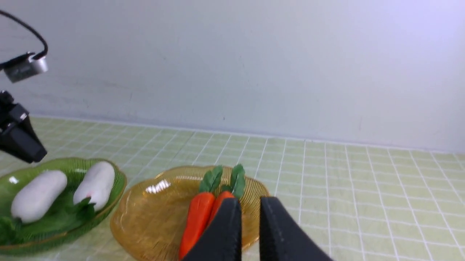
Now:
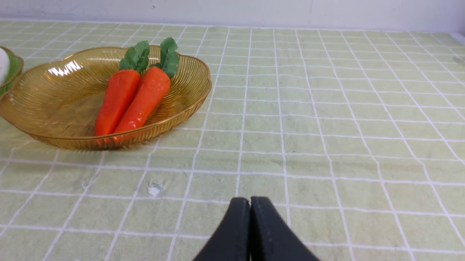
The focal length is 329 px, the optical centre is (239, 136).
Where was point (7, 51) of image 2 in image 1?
[114, 166]
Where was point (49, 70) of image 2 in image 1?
[145, 187]
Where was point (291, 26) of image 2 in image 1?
[341, 140]
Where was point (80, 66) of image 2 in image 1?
[168, 184]
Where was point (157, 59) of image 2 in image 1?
[228, 180]
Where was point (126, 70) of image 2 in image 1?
[205, 194]
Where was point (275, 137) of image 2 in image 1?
out of view
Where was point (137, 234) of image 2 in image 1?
out of view
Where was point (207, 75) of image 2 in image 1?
hidden
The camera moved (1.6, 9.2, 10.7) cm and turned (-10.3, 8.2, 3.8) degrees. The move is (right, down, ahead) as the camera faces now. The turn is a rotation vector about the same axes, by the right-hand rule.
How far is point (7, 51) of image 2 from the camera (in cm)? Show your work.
Match in image 1: (114, 166)
Lens distortion: small
With the camera's turn undone = (114, 166) rotated by (10.3, -8.2, -3.8) degrees = (57, 117)
Disparity in y = 117 - 51 = 66 px
Pixels from centre = 117 - 136 = -19 px
Depth = (focal length * move down - pixels from centre * move ahead) / disparity = (329 * 9.2 - (-19) * 10.7) / 66 = (3026.8 - (-203.3)) / 66 = 3230.1 / 66 = 48.9 cm
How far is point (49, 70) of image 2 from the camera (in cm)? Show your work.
Match in image 1: (145, 187)
Lens distortion: small
With the camera's turn undone = (145, 187) rotated by (10.3, -8.2, -3.8) degrees = (95, 136)
Disparity in y = 136 - 70 = 66 px
Pixels from centre = 136 - 136 = 0 px
Depth = (focal length * move down - pixels from centre * move ahead) / disparity = (329 * 9.2 - 0 * 10.7) / 66 = (3026.8 - 0) / 66 = 3026.8 / 66 = 45.9 cm
